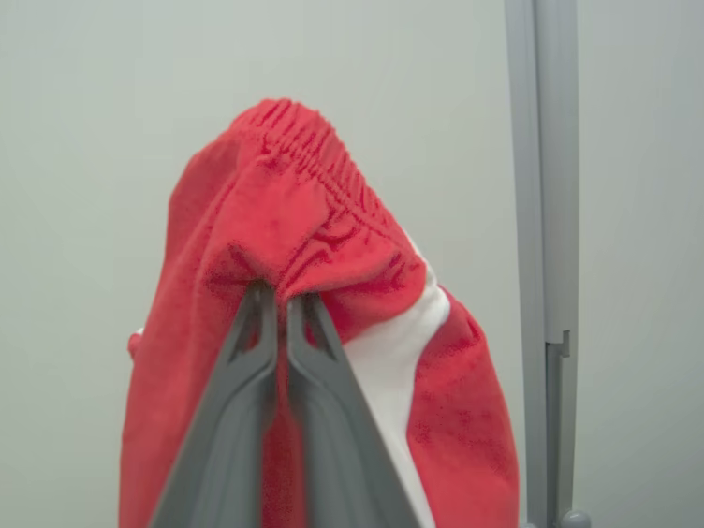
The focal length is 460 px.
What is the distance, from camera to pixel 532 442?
562 mm

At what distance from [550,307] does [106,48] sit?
520 mm

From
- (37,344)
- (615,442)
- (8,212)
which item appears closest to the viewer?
(8,212)

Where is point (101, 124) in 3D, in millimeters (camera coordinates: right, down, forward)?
(-239, -133, 409)

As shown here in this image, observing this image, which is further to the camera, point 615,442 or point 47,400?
point 615,442

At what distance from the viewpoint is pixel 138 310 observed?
45.1 cm

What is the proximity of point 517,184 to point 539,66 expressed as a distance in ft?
0.368

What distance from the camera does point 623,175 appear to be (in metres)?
0.492

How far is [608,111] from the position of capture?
1.549ft

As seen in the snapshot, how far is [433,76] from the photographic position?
44.0cm

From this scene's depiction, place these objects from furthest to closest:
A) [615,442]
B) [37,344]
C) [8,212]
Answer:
[615,442] > [37,344] > [8,212]

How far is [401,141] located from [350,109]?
5.8cm

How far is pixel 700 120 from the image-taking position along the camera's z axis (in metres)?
0.486

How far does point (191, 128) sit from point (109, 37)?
11.1 cm

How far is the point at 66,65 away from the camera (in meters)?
0.395

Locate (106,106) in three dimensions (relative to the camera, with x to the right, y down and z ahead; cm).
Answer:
(-23.3, -15.0, 40.6)

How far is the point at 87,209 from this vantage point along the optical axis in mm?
421

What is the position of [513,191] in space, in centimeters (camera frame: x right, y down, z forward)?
(15.8, -7.2, 47.6)

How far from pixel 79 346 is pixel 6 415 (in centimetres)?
12.6

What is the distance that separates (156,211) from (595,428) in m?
0.558

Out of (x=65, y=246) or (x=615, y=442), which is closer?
(x=65, y=246)

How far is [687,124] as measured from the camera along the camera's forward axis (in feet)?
1.593

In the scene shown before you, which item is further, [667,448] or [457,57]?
[667,448]
